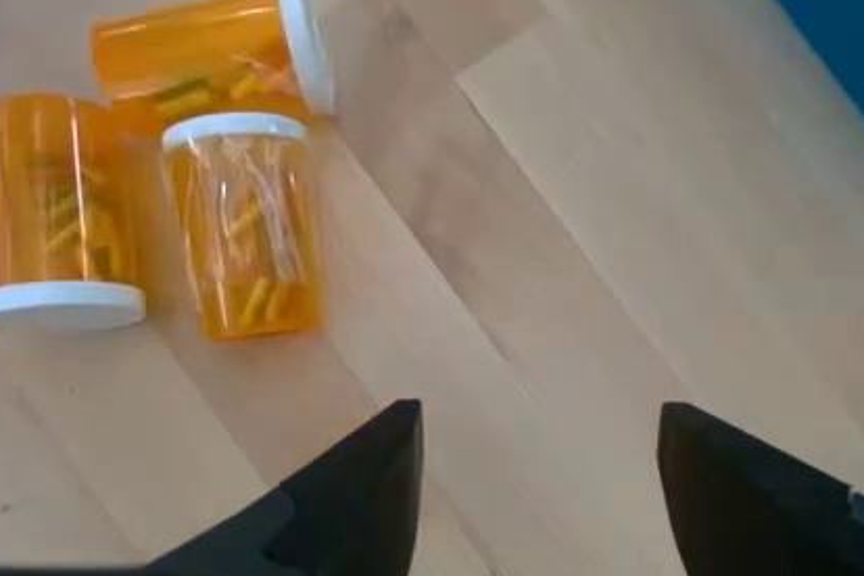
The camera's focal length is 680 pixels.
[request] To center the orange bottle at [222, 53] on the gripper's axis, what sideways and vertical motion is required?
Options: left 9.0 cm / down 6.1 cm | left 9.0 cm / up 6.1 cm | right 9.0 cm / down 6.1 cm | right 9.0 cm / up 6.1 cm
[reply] left 9.0 cm / up 6.1 cm
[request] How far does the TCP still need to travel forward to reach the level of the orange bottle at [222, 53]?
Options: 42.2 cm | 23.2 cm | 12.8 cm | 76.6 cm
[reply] 12.8 cm
